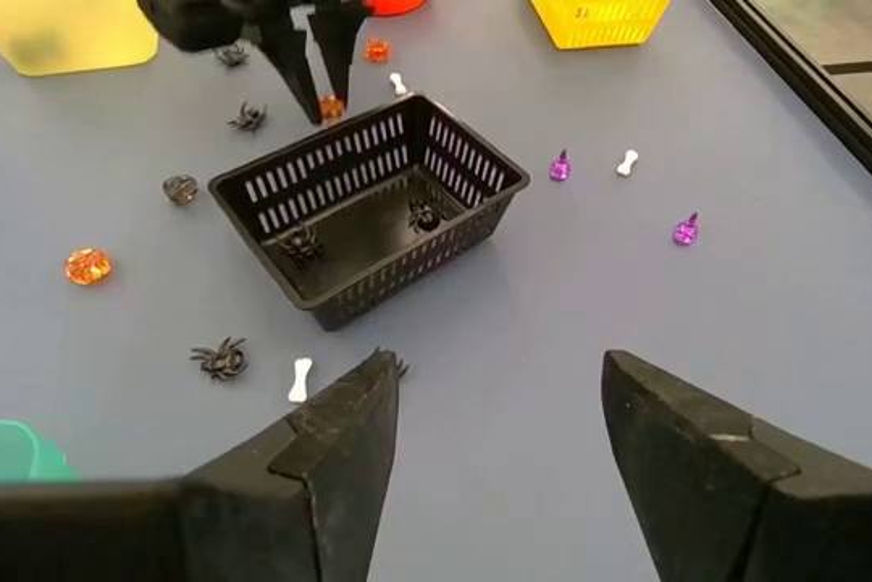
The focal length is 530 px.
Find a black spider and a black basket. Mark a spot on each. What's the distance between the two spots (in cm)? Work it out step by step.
Black spider: at (304, 249), depth: about 33.6 cm
Black basket: at (401, 159), depth: about 37.2 cm
Gap in the image plane: about 8.8 cm
Depth gap = 37.2 - 33.6 = 3.6 cm
Total distance = sqrt(gap in the image plane^2 + depth gap^2) = sqrt(8.8^2 + 3.6^2) = 9.5 cm
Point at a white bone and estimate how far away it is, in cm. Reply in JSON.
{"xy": [301, 382], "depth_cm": 28.3}
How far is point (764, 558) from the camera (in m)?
0.061
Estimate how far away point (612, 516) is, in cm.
25.2
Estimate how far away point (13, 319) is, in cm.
30.3
